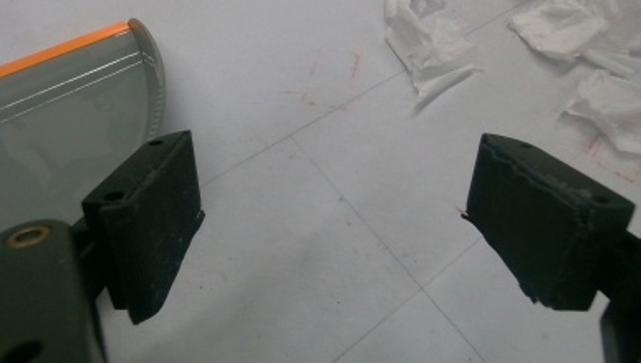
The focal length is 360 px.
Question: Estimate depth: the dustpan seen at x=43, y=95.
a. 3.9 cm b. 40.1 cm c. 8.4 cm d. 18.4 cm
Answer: d.

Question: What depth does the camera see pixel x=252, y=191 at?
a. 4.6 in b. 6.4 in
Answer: b.

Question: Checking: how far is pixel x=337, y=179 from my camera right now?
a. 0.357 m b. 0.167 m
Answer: b.

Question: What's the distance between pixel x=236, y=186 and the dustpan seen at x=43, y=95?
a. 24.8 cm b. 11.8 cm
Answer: b.

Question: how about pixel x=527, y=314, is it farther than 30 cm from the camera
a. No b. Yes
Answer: a.

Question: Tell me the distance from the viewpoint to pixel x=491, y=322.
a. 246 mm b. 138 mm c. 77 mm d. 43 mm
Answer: b.

